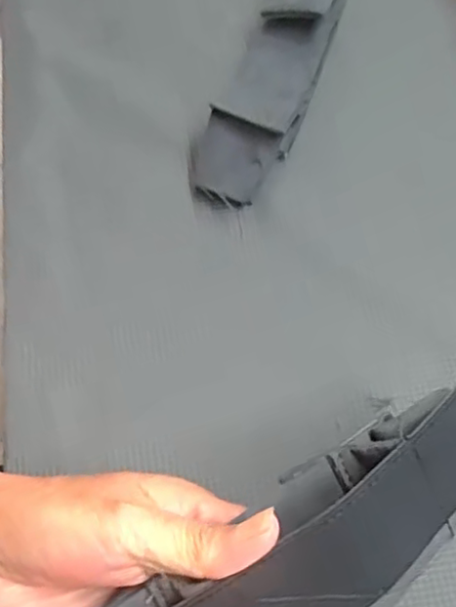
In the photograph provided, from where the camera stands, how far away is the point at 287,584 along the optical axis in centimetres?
21.2

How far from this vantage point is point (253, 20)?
0.442 metres

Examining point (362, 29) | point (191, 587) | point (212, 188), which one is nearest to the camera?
point (191, 587)

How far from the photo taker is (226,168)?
0.382m

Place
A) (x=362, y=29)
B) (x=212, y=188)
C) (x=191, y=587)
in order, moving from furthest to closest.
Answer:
(x=362, y=29), (x=212, y=188), (x=191, y=587)

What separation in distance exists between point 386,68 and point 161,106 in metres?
0.154

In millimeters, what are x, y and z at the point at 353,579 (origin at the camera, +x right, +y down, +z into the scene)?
(42, 92, 214)

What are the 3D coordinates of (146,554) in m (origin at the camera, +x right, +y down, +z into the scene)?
(-0.026, 0.082, 0.210)

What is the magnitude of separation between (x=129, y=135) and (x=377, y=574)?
30.2 centimetres

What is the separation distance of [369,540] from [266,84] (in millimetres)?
292

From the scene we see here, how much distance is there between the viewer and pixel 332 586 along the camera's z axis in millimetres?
213

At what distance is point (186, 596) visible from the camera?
8.40 inches

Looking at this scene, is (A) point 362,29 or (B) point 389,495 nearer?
(B) point 389,495

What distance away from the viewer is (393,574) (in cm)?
22.0

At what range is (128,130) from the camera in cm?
42.1

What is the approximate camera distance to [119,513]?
0.213 metres

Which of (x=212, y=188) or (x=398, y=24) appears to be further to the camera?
(x=398, y=24)

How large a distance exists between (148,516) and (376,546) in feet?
0.254

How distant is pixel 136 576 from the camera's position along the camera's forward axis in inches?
8.51

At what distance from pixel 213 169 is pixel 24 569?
0.241m

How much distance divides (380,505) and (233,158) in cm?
22.7

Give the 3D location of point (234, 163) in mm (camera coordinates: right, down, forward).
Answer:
(4, -79, 383)

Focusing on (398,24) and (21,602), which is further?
(398,24)
